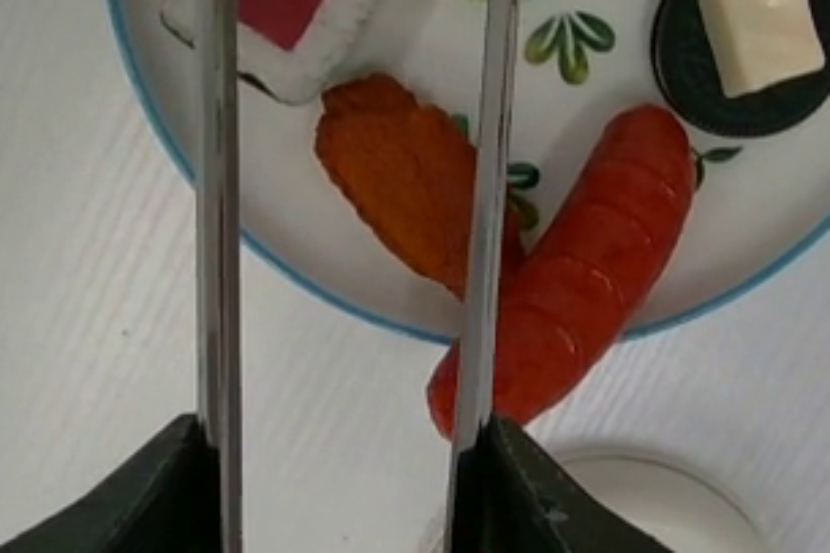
The red sausage at (602,251) width? 1.1 inches.
How far is the red sausage at (602,251) from me, looking through this camera? 9.6 inches.
